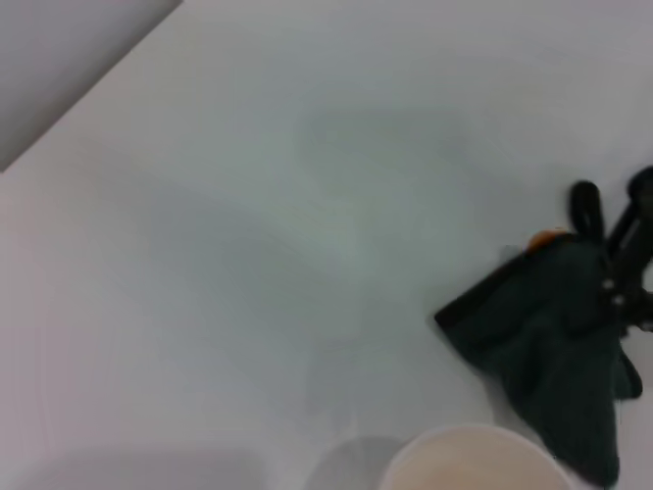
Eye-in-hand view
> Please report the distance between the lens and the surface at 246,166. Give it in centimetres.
About 37.0 cm.
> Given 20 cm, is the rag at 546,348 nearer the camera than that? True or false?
false
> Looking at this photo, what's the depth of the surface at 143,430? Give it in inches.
It's about 11.5 in away.
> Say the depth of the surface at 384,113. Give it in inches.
15.6 in from the camera.
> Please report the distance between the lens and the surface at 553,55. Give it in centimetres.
Estimated at 43.2 cm.
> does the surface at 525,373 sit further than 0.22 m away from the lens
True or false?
true
